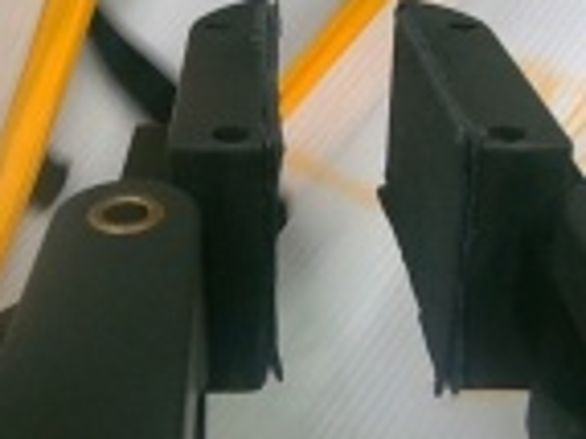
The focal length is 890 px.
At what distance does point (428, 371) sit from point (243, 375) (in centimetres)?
5.9

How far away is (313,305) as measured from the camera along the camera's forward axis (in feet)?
0.457

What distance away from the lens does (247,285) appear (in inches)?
3.10

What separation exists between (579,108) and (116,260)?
106 millimetres

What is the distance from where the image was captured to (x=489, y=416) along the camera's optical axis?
13.2cm

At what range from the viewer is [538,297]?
3.26 inches

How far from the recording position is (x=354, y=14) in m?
0.159

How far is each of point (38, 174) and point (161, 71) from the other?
2.8 cm

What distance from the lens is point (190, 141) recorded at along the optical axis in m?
0.076

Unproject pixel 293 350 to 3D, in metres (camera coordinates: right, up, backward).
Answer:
(0.000, -0.019, -0.137)

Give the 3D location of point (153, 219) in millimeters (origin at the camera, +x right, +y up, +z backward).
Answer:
(-11, 0, -71)

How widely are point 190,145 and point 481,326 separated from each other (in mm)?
32

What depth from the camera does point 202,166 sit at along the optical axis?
2.98 inches

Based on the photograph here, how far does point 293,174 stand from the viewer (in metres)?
0.147

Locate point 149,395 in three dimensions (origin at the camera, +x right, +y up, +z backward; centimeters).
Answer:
(-0.9, -1.0, -5.5)

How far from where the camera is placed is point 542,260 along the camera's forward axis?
0.082m
